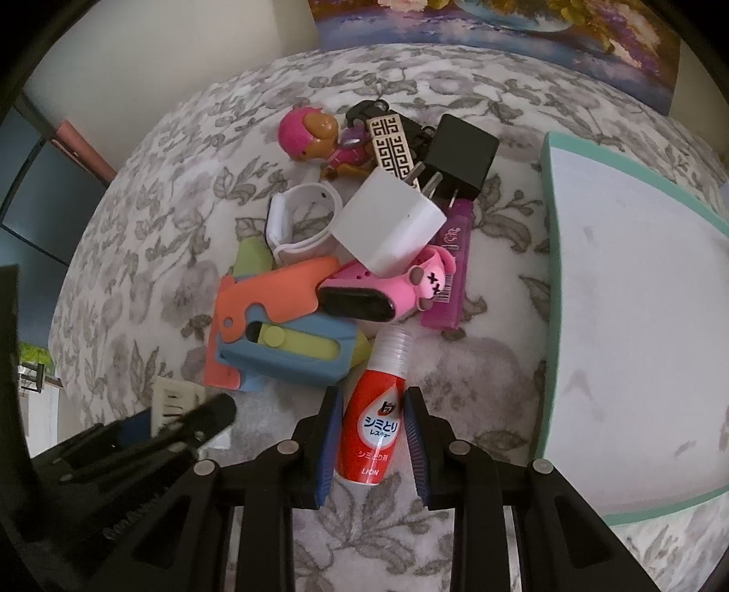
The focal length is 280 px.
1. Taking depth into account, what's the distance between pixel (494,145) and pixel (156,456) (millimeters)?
They're about 231 mm apart.
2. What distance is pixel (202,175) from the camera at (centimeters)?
Pixel (202,175) sits about 23.9 cm away.
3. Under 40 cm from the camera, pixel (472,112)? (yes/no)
Yes.
